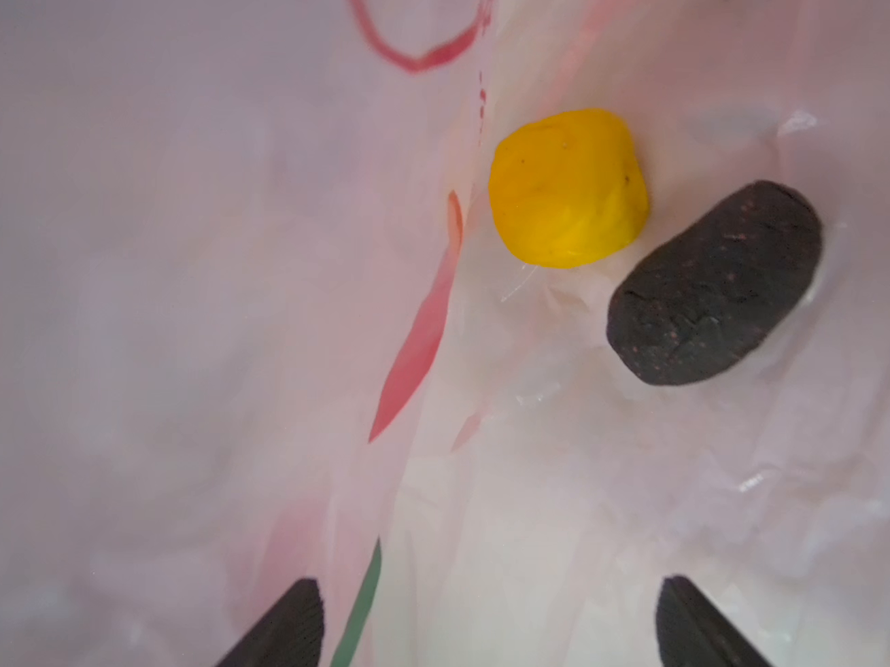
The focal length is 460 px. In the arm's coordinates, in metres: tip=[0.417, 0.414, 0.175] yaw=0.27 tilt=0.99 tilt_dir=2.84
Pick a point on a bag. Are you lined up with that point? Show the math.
Bag: pixel (803, 546)
Where the gripper would land, going straight down: (775, 470)
Error right in the picture ≈ 0.010 m
Error up in the picture ≈ -0.027 m
Picture right, in the arm's axes = (cos(yaw), sin(yaw)) = (cos(0.27), sin(0.27)) = (0.964, 0.267)
Picture up, in the arm's axes = (-sin(yaw), cos(yaw)) = (-0.267, 0.964)
Move = error right * picture right + error up * picture up = 0.010 * (0.964, 0.267) + (-0.027) * (-0.267, 0.964) = (0.017, -0.023) m
Goal = tip + move = (0.417, 0.414) + (0.017, -0.023) = (0.434, 0.391) m
Distance to move = sqrt(0.017^2 + (-0.023)^2) = 0.029 m
Lined up (within 0.02 m)? 0.029 >= 0.02, so no
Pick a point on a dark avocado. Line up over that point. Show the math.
Dark avocado: pixel (716, 281)
Where the gripper would land, going straight down: (775, 470)
Error right in the picture ≈ -0.002 m
Error up in the picture ≈ 0.070 m
Picture right, in the arm's axes = (cos(yaw), sin(yaw)) = (cos(0.27), sin(0.27)) = (0.964, 0.267)
Picture up, in the arm's axes = (-sin(yaw), cos(yaw)) = (-0.267, 0.964)
Move = error right * picture right + error up * picture up = -0.002 * (0.964, 0.267) + 0.070 * (-0.267, 0.964) = (-0.021, 0.067) m
Goal = tip + move = (0.417, 0.414) + (-0.021, 0.067) = (0.396, 0.481) m
Distance to move = sqrt((-0.021)^2 + 0.067^2) = 0.070 m
Lined up before the move (within 0.02 m)? 0.070 >= 0.02, so no
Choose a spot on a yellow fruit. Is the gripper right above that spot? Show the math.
Yellow fruit: pixel (568, 186)
Where the gripper would land, going straight down: (775, 470)
Error right in the picture ≈ -0.061 m
Error up in the picture ≈ 0.114 m
Picture right, in the arm's axes = (cos(yaw), sin(yaw)) = (cos(0.27), sin(0.27)) = (0.964, 0.267)
Picture up, in the arm's axes = (-sin(yaw), cos(yaw)) = (-0.267, 0.964)
Move = error right * picture right + error up * picture up = -0.061 * (0.964, 0.267) + 0.114 * (-0.267, 0.964) = (-0.089, 0.094) m
Goal = tip + move = (0.417, 0.414) + (-0.089, 0.094) = (0.328, 0.508) m
Distance to move = sqrt((-0.089)^2 + 0.094^2) = 0.129 m
Lined up (within 0.02 m)? 0.129 >= 0.02, so no
